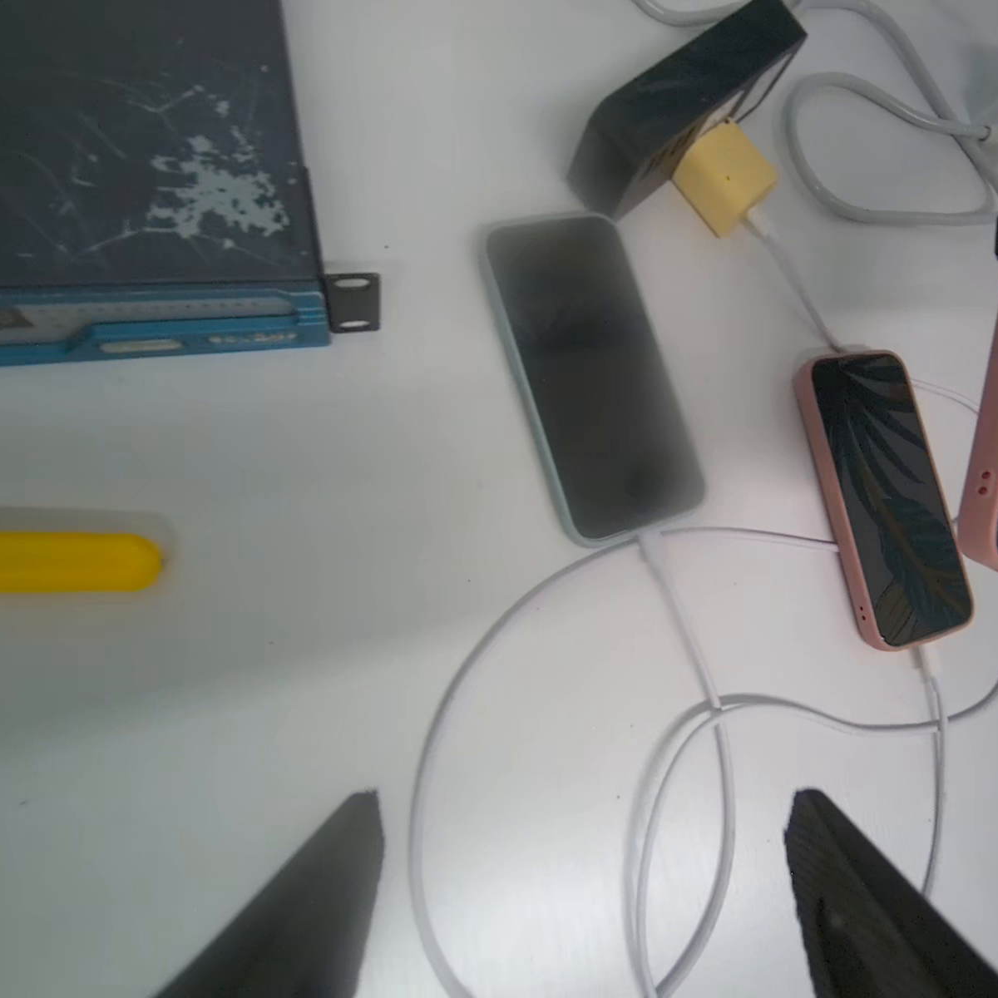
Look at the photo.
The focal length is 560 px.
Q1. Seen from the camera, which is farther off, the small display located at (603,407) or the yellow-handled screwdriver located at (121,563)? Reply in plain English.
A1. That's the small display.

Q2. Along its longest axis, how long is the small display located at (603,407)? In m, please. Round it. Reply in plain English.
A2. I make the small display located at (603,407) about 0.15 m.

